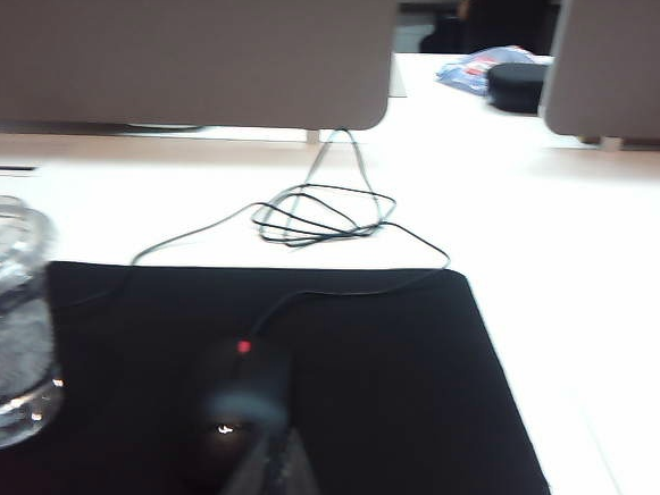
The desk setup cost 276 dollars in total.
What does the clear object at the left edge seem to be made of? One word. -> Glass
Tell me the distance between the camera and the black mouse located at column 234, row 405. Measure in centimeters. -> 25.7
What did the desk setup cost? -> 276 dollars
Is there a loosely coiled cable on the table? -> Yes, there is.
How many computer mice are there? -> There is one computer mouse.
